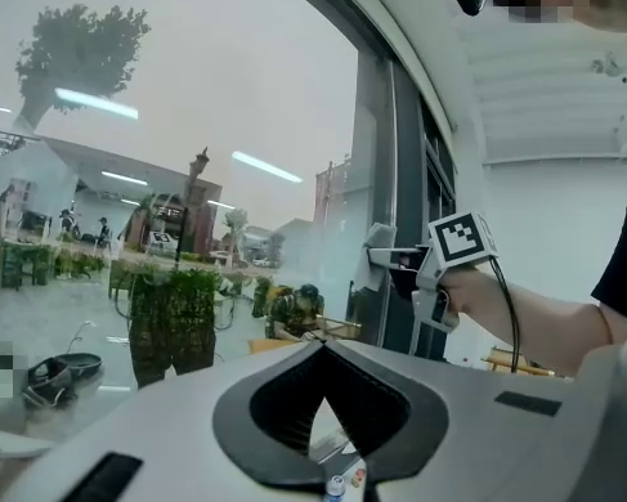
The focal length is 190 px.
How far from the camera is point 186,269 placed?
1.489ft

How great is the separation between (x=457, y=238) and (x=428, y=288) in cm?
7.8

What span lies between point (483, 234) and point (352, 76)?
1.128m

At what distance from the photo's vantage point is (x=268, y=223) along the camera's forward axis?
2.095 feet

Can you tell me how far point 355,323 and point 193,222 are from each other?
0.698m

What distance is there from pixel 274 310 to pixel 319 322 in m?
0.178

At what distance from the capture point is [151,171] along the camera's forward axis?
411 mm

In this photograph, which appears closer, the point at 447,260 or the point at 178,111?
the point at 447,260

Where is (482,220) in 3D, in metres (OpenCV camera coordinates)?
(0.225, -0.040, 0.208)

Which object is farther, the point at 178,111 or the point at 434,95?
the point at 434,95

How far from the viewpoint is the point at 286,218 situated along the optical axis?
0.680m

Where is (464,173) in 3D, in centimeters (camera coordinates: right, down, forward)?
(127.3, -66.0, 132.8)

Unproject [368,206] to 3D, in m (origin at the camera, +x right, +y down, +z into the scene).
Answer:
(0.264, -0.212, 0.893)

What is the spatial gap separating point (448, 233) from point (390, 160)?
0.741m

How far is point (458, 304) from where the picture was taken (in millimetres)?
224

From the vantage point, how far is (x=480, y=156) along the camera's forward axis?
125.2 cm

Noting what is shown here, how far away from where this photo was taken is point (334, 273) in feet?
2.580

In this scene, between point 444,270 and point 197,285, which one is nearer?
point 444,270

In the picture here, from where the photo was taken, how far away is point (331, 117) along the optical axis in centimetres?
77.6

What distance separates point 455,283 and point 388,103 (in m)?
1.072

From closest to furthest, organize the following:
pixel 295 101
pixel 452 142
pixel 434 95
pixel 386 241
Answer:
pixel 386 241
pixel 295 101
pixel 434 95
pixel 452 142

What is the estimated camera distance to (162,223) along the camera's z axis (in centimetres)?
43.8

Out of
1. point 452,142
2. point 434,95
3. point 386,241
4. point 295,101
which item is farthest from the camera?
point 452,142
